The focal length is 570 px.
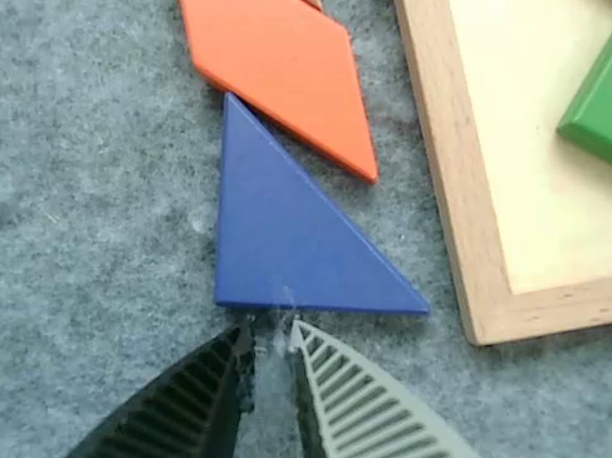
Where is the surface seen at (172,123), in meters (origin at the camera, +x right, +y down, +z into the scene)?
(-0.032, -0.025, 0.135)

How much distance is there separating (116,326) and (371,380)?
2.58 inches

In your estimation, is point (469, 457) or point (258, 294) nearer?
point (469, 457)

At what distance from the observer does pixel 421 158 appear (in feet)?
0.44

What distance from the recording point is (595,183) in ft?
0.43

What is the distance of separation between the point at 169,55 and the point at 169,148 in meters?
0.02

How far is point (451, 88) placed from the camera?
0.13 m

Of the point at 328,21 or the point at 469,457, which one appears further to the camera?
the point at 328,21

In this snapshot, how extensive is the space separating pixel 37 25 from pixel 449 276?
115 millimetres

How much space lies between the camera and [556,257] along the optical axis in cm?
12.8

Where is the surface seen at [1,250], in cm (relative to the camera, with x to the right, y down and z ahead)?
(-7.3, 0.5, 13.3)

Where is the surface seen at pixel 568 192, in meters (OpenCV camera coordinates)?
(0.058, -0.008, 0.130)

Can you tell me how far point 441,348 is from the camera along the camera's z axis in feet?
0.42

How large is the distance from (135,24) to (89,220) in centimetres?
4.8

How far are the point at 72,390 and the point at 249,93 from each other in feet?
0.26

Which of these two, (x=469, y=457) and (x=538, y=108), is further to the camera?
(x=538, y=108)

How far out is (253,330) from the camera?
0.13 m

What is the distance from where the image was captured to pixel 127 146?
13.5cm

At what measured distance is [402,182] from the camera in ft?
0.44

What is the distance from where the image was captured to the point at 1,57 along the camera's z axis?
0.452ft
